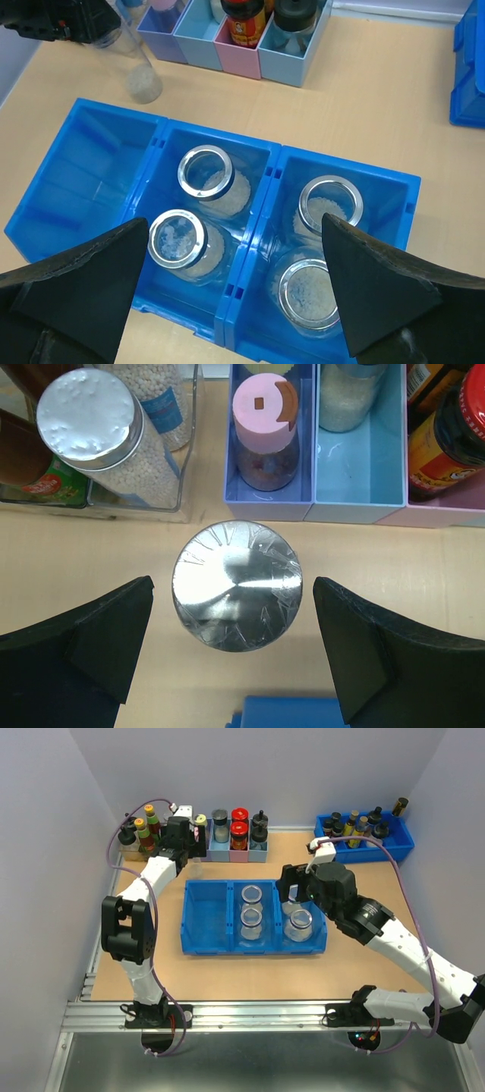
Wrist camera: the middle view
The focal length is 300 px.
From the lens, the flat silver lid at [237, 586] is about 15 cm away.
Edge to edge, the flat silver lid at [237, 586] spans 7 cm.
